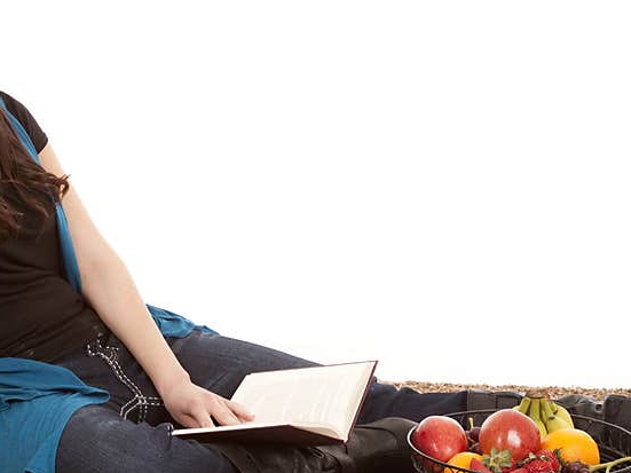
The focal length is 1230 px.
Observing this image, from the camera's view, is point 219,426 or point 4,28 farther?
point 4,28

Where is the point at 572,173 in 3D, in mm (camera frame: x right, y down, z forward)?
(912, -224, 4449)

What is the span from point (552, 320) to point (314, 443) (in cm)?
159

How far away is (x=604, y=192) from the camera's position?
4318mm

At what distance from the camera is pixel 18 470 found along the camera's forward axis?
1840 millimetres

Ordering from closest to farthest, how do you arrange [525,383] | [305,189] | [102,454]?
[102,454], [525,383], [305,189]

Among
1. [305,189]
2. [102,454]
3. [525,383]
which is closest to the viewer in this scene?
[102,454]

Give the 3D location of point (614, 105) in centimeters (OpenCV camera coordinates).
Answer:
(114, -50, 480)

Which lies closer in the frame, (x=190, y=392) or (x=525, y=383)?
(x=190, y=392)

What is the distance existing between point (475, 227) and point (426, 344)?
42.3 inches

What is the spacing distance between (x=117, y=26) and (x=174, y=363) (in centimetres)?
308

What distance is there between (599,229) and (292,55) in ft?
4.89

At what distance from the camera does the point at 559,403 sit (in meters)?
2.07

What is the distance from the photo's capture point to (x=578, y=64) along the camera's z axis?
4.95 metres

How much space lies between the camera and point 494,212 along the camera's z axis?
13.8 ft

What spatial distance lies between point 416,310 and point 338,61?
70.3 inches

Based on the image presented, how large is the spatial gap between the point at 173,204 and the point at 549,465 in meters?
2.70

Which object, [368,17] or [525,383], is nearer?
[525,383]

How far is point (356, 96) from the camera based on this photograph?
481 centimetres

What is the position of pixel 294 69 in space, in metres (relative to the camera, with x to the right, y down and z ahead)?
(-0.08, -0.66, 4.87)

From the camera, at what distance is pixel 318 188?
4.33 m

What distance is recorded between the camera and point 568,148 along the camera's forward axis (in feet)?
15.1

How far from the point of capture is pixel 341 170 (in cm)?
445
